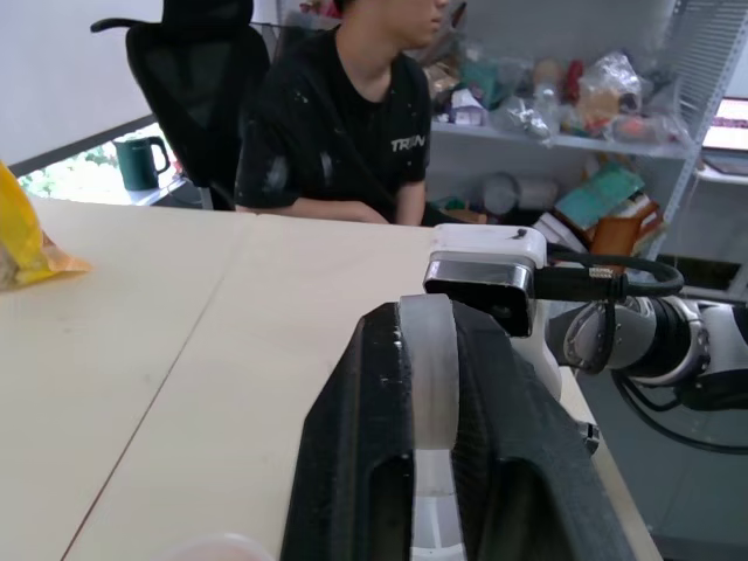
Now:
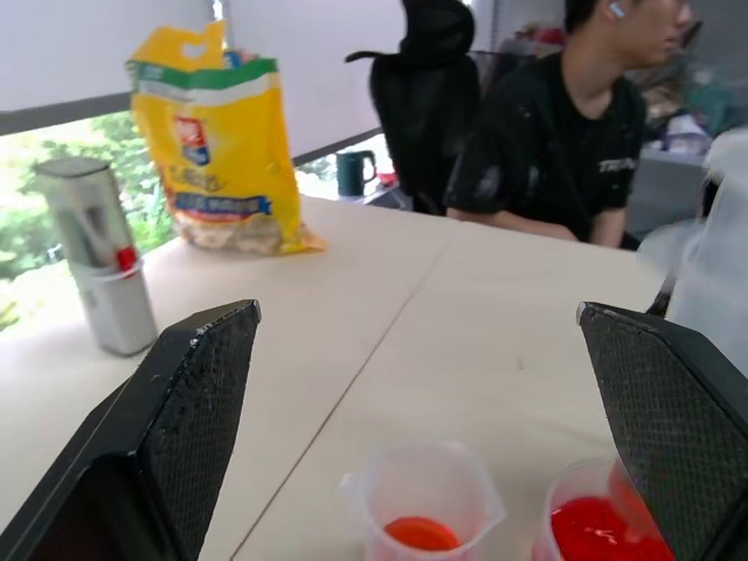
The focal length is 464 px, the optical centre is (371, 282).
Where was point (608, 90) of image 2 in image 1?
[387, 70]
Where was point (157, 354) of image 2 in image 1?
on the gripper
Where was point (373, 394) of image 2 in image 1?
[154, 460]
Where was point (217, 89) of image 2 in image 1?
out of view
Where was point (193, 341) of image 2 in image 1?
on the gripper
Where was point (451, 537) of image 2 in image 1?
out of view
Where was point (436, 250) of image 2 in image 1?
[231, 253]
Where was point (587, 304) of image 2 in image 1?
on the gripper
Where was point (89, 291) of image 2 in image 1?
out of view
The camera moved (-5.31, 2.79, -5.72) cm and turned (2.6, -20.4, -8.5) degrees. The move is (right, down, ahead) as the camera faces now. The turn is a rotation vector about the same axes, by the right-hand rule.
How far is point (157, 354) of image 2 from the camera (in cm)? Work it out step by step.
In image 1: it moves with the camera, so can't triangulate
Depth by eye: about 7.1 cm
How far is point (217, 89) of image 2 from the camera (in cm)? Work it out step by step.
In image 1: out of view, so can't triangulate
Depth by eye: about 52.3 cm
